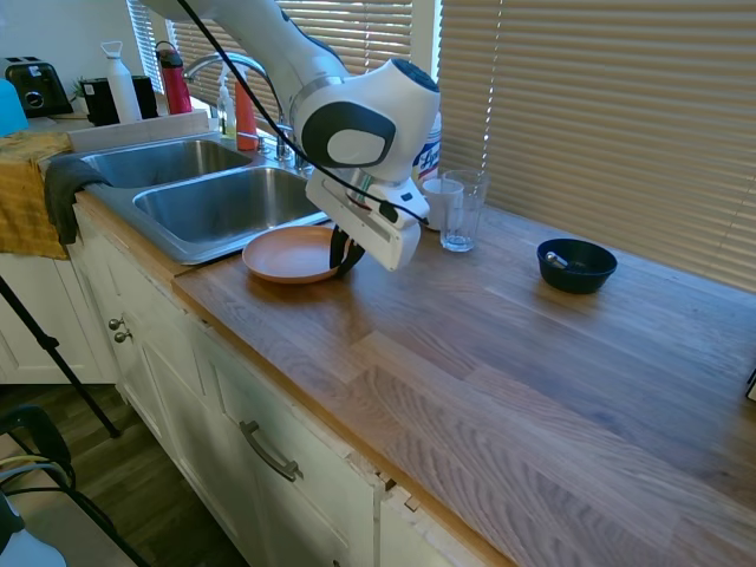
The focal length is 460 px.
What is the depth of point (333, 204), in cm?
69.1
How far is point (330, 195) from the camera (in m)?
0.689
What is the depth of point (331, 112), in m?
0.495
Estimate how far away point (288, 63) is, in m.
0.551
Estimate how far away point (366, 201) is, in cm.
61.7
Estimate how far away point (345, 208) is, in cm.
67.8
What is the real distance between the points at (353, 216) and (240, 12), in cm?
28.7
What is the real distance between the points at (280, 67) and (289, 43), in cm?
3.0
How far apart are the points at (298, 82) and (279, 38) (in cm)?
5.2
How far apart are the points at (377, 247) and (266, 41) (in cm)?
29.0
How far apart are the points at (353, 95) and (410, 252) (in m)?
0.227
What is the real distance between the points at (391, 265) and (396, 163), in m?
0.145
